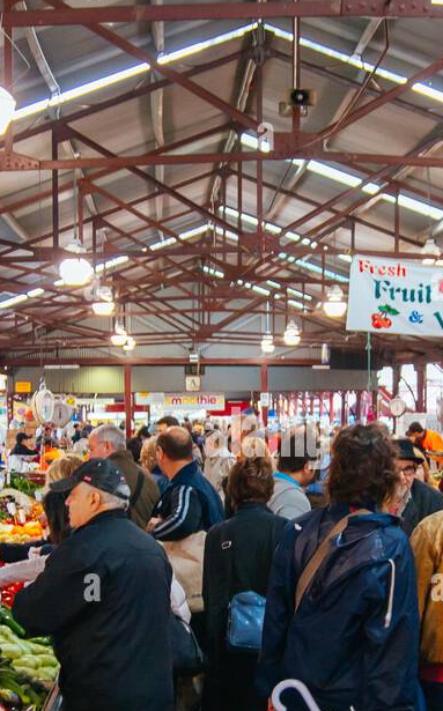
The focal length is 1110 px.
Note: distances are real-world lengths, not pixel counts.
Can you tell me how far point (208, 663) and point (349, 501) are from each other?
185 cm

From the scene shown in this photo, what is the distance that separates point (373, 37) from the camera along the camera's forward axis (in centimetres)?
1160

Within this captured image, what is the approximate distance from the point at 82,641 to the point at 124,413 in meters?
30.6

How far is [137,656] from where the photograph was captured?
3.89 m

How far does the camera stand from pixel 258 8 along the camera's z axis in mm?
6248

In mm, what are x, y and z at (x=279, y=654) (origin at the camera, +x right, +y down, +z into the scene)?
(198, 1028, 3735)

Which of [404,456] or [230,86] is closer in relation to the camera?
[404,456]

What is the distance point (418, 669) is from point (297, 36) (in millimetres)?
7278

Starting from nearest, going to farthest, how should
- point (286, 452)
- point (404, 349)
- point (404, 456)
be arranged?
point (404, 456)
point (286, 452)
point (404, 349)

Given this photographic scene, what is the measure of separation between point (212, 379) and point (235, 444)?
21.5 m

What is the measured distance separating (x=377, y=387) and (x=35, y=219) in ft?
46.4

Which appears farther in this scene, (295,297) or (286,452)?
(295,297)

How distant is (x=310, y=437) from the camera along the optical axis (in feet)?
47.1

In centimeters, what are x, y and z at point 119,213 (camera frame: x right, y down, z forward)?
(-184, -254, 2081)

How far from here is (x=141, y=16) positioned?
21.1ft

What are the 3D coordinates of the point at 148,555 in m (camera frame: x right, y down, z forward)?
(-0.26, 0.72, 3.97)

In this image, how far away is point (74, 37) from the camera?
10.4m

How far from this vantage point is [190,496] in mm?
5637

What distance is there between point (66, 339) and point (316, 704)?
3024 cm

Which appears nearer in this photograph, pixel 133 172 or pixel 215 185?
pixel 133 172

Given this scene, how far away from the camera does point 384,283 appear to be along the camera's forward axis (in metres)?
9.92

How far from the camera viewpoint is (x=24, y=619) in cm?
390

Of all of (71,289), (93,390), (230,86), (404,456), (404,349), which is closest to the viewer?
(404,456)
